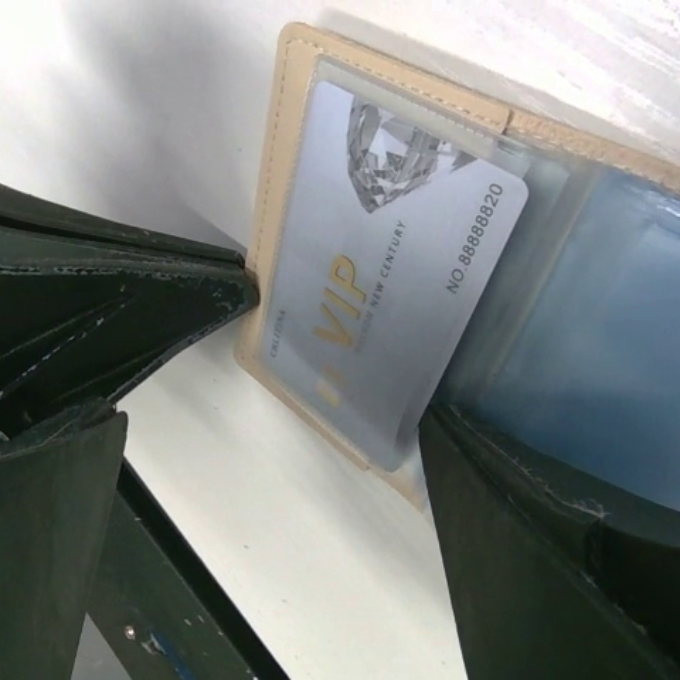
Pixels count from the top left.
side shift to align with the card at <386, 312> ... Right 2.8 centimeters.
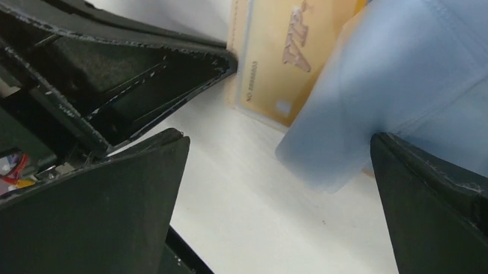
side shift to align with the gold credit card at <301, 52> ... Right 1.2 centimeters.
